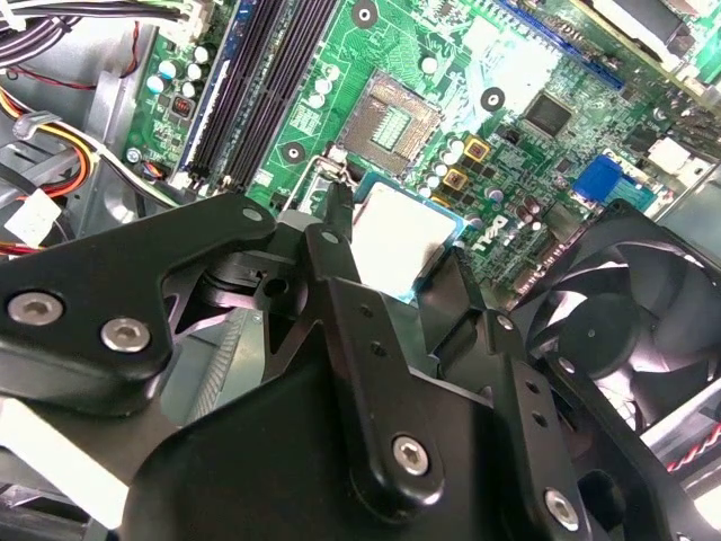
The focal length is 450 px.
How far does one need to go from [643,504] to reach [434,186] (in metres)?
0.179

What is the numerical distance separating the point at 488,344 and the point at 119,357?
8.2 centimetres

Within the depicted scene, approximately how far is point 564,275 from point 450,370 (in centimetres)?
12.1

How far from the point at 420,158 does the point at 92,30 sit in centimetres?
17.6

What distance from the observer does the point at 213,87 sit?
19.6 cm

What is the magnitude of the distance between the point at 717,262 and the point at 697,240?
16 millimetres

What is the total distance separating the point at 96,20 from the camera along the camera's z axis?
216 millimetres

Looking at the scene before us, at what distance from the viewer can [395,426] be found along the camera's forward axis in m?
0.066

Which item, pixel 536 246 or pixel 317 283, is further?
pixel 536 246

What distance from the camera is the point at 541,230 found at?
26.2cm

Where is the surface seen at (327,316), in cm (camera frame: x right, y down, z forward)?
(-0.6, 0.9, 8.5)

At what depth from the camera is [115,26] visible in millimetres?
216

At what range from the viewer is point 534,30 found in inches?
8.13

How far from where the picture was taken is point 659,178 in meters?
0.223

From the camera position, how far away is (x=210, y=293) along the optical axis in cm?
10.3

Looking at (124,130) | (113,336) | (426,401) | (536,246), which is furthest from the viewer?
(536,246)

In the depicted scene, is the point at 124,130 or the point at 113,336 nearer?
the point at 113,336

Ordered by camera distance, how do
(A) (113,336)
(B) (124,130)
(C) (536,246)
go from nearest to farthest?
(A) (113,336), (B) (124,130), (C) (536,246)

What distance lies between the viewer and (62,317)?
62 mm

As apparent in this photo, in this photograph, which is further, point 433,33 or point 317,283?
point 433,33

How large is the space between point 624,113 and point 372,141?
131 mm

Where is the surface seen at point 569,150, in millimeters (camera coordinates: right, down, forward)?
(112, -63, 237)

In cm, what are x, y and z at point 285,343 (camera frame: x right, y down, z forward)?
(-1.7, 1.7, 10.1)
